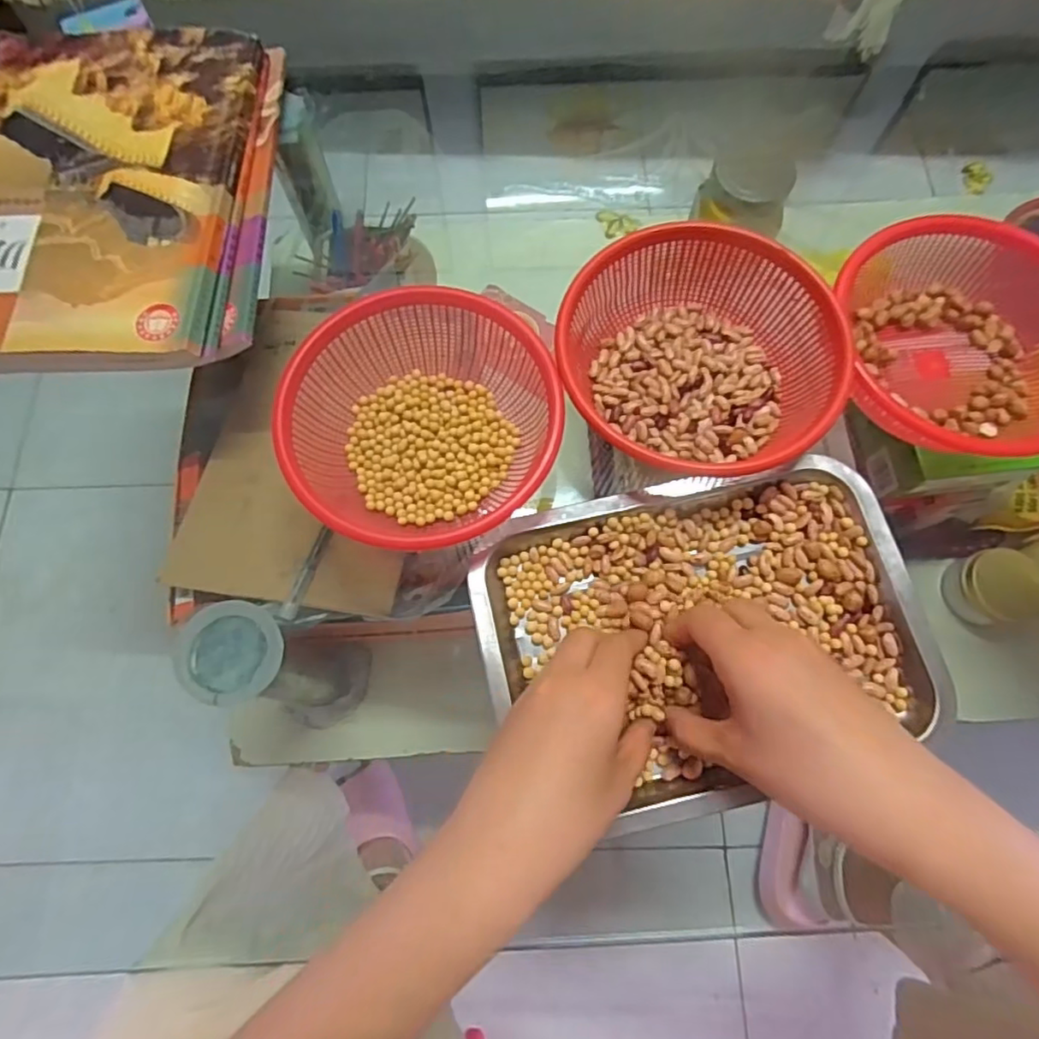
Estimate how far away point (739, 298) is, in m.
0.37
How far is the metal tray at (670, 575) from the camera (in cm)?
35.5
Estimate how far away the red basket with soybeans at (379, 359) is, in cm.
38.3
